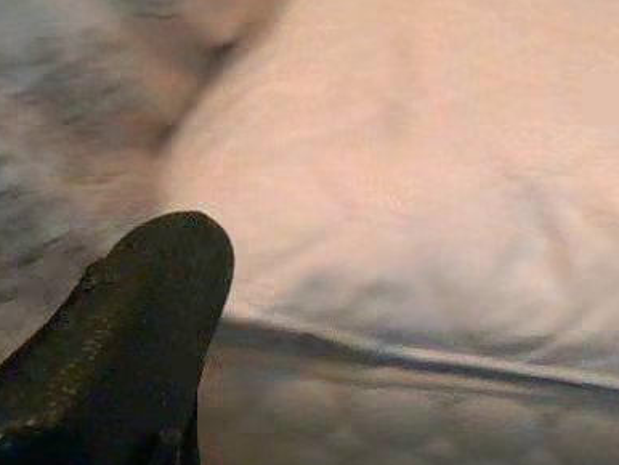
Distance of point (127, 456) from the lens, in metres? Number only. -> 0.071
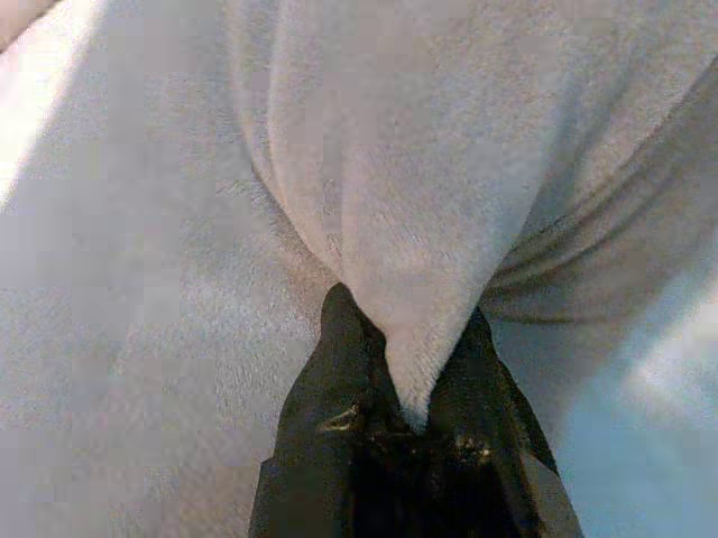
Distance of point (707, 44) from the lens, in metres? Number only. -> 0.062
